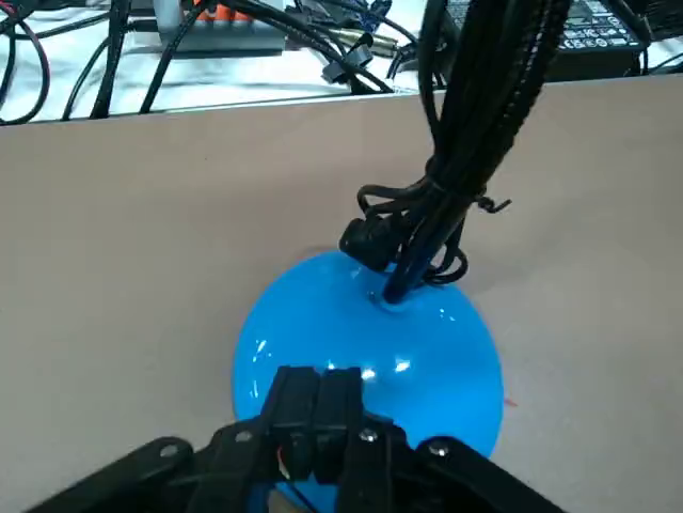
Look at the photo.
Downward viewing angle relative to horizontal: 60°
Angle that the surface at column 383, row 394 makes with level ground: 11°
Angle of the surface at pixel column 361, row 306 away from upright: 71°
